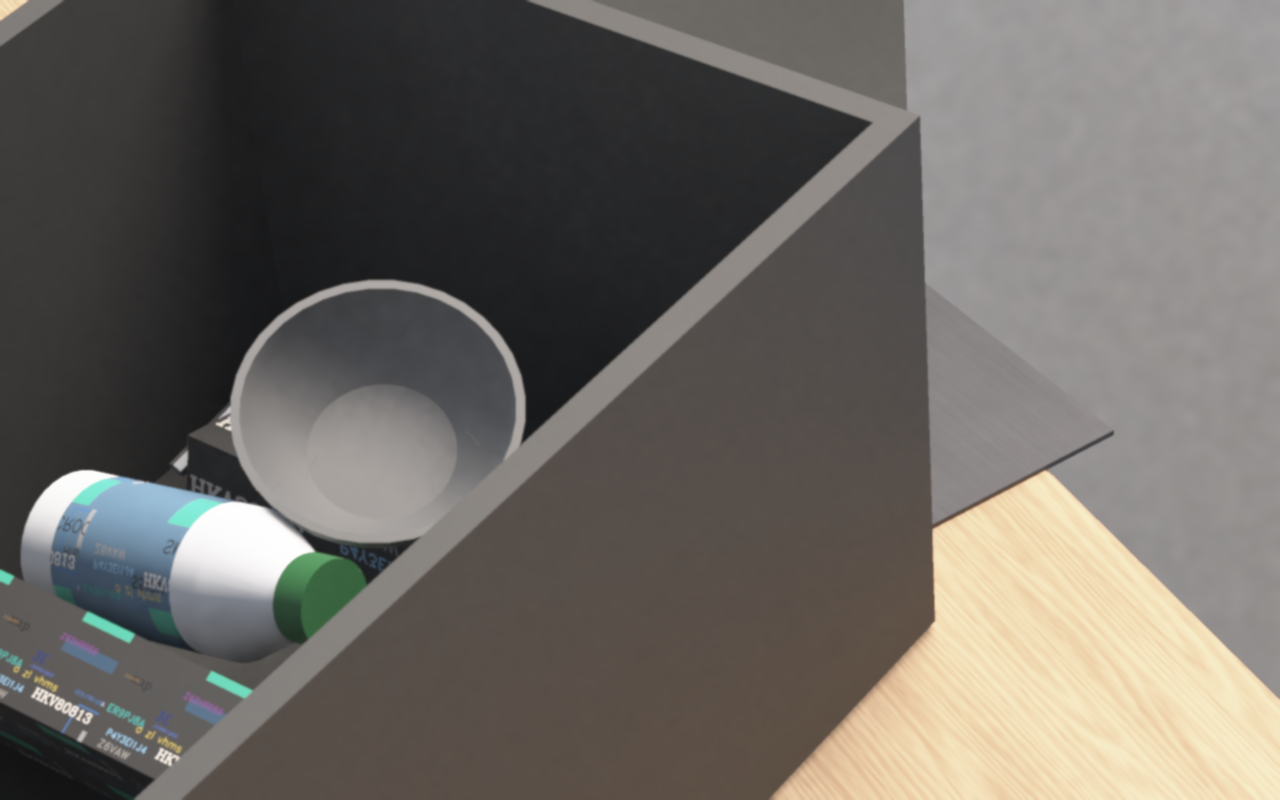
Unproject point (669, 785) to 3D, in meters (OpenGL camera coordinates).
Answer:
(0.010, -0.125, -1.293)

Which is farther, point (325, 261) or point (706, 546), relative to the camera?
point (325, 261)

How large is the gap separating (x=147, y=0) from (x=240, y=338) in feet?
0.540

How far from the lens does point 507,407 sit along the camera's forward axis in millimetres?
1328

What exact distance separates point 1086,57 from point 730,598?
78.1 centimetres

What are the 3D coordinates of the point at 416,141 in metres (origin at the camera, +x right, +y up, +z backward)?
(-0.080, 0.092, -1.426)

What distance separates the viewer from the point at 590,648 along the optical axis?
4.000 feet

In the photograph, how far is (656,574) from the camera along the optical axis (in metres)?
1.238

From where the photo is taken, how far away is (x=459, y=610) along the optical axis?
1.148 metres

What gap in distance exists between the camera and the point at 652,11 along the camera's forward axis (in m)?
2.929

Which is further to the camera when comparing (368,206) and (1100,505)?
(1100,505)

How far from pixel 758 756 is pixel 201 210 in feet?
1.004

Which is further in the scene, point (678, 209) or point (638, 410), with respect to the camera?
point (678, 209)

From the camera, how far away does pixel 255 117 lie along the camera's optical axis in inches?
58.11

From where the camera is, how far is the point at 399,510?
1333 millimetres

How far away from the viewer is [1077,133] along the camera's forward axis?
2.042 meters

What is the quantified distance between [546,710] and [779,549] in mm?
126
